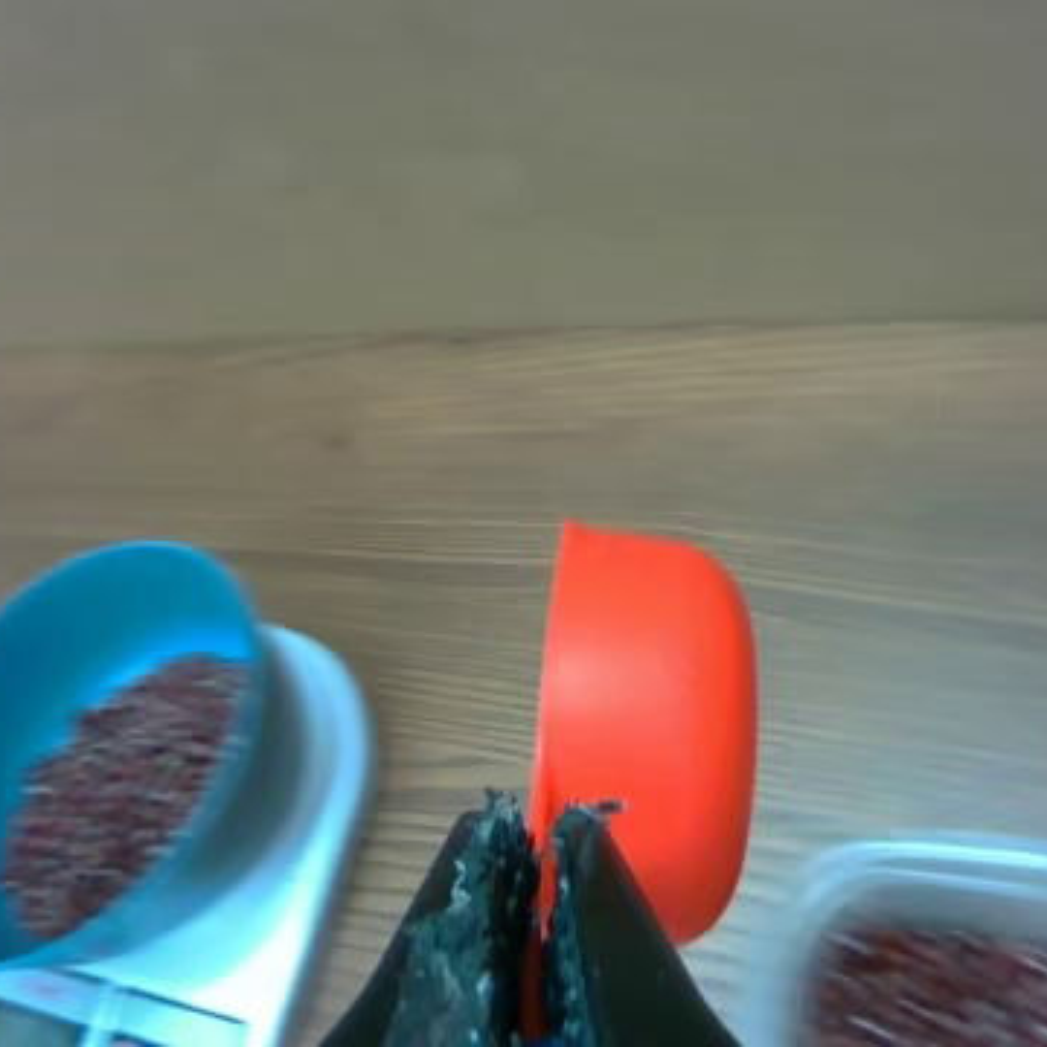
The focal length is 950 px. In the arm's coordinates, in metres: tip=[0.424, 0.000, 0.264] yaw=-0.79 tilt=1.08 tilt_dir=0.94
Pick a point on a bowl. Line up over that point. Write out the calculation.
Bowl: at (141, 600)
Spot straight below the gripper: below the image
Offset right in the image ≈ -0.251 m
Offset up in the image ≈ 0.187 m
Image right, in the arm's axes = (cos(yaw), sin(yaw)) = (cos(-0.79), sin(-0.79)) = (0.704, -0.710)
Image up, in the arm's axes = (-sin(yaw), cos(yaw)) = (0.710, 0.704)
Move = offset right · image right + offset up · image up = -0.251 · (0.704, -0.710) + 0.187 · (0.710, 0.704) = (-0.044, 0.310) m
Target = tip + move = (0.424, 0.000) + (-0.044, 0.310) = (0.380, 0.310) m
Length of the move = √((-0.044)² + 0.310²) = 0.313 m
Lined up before the move (within 0.02 m)? 0.313 ≥ 0.02, so no
